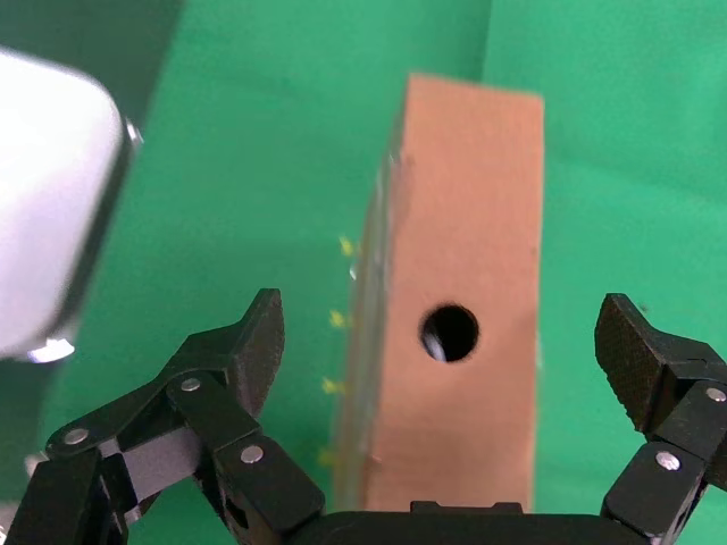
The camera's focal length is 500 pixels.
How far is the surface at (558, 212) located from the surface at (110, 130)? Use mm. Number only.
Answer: 393
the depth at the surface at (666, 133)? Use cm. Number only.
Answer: 45.5
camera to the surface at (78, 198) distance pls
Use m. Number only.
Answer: 0.423
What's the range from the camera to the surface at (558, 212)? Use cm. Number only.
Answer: 43.6
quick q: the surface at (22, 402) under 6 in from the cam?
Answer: no
